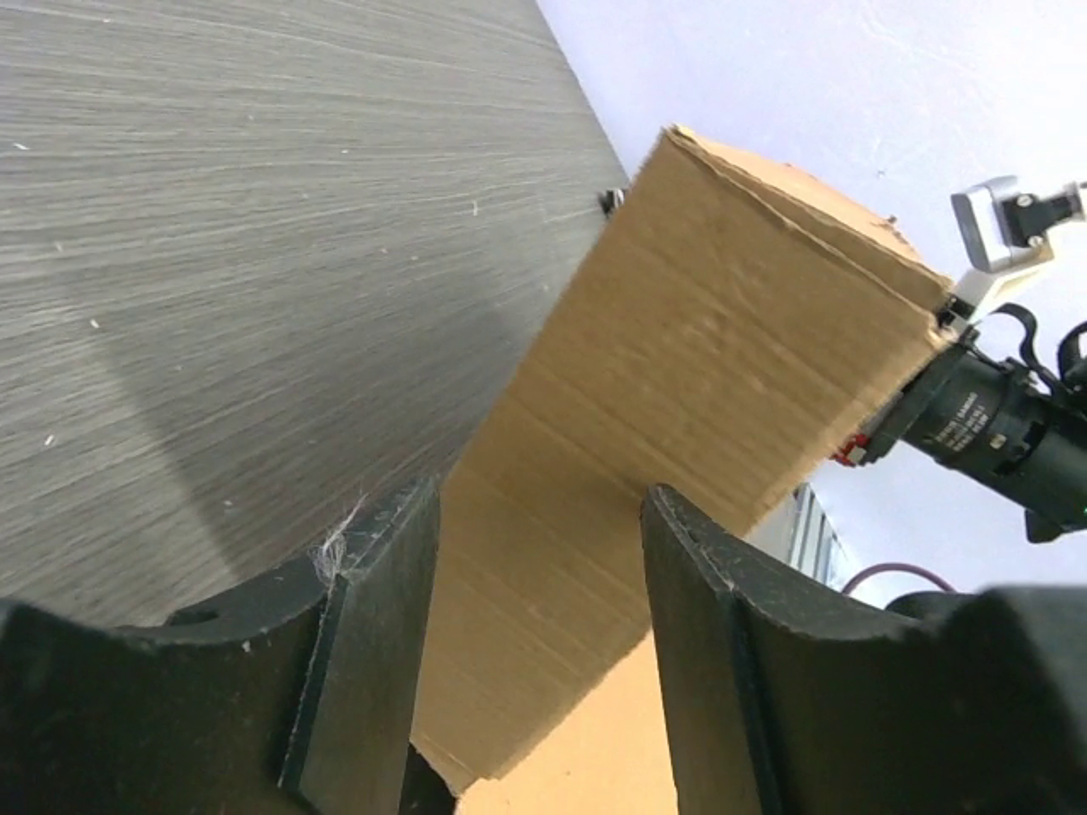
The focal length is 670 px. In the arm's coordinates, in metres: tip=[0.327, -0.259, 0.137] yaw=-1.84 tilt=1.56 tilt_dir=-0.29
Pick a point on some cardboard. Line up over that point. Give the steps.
Cardboard: at (744, 313)
Where the gripper would land: (524, 490)
Offset right in the image ~ -0.001 m
Offset up in the image ~ 0.017 m
Image right, in the arm's axes = (cos(yaw), sin(yaw)) = (cos(-1.84), sin(-1.84)) = (-0.266, -0.964)
Image up, in the arm's axes = (-sin(yaw), cos(yaw)) = (0.964, -0.266)
Move = offset right * image right + offset up * image up = -0.001 * (-0.266, -0.964) + 0.017 * (0.964, -0.266) = (0.017, -0.004) m
New position = tip + move = (0.327, -0.259) + (0.017, -0.004) = (0.344, -0.263) m
Length of the move = sqrt(0.017**2 + (-0.004)**2) = 0.017 m
Already lined up (within 0.02 m)? 0.017 < 0.02, so yes
